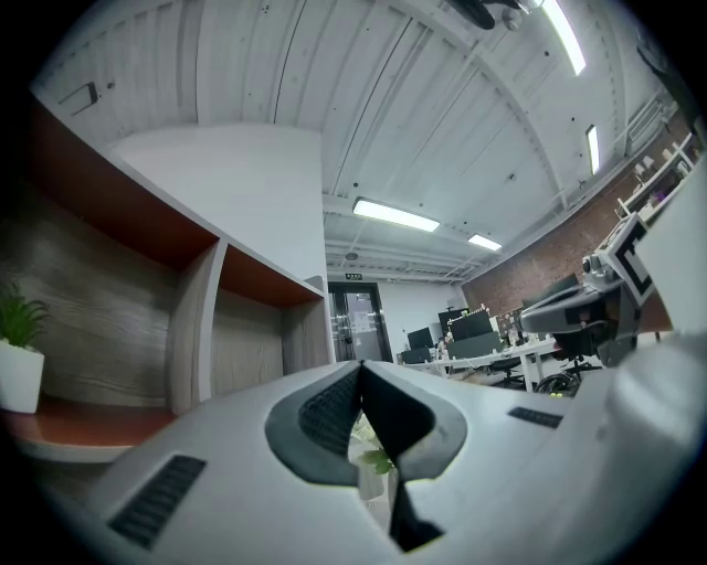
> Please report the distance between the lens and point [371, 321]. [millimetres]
3502 millimetres
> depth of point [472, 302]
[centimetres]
422.7 centimetres
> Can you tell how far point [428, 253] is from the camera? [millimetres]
3214 millimetres
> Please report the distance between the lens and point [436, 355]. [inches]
92.8 inches
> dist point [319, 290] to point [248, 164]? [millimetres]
875 millimetres
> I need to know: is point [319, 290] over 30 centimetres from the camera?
yes
